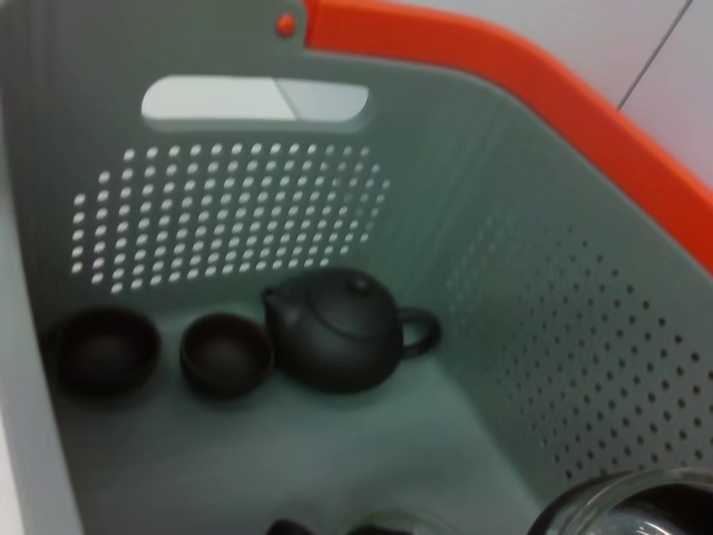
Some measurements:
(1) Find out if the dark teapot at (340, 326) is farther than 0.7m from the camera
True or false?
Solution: false
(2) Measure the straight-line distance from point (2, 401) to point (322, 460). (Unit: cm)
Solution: ~21.1cm
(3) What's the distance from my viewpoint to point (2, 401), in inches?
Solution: It's 6.1in away.
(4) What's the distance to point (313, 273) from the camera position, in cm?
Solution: That's 38.8cm.
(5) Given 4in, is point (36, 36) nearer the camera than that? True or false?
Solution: false
